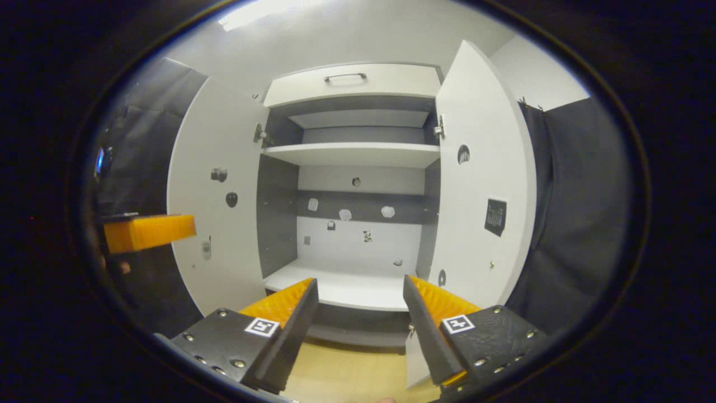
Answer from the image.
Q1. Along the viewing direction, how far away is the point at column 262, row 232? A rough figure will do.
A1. 0.48 m.

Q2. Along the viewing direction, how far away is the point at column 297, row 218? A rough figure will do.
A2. 0.70 m.

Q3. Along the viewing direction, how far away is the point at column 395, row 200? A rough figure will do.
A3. 0.63 m.

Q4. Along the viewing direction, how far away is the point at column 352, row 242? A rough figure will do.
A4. 0.68 m.

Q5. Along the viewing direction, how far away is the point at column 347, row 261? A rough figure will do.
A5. 0.69 m.

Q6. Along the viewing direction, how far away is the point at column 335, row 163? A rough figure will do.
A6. 0.60 m.

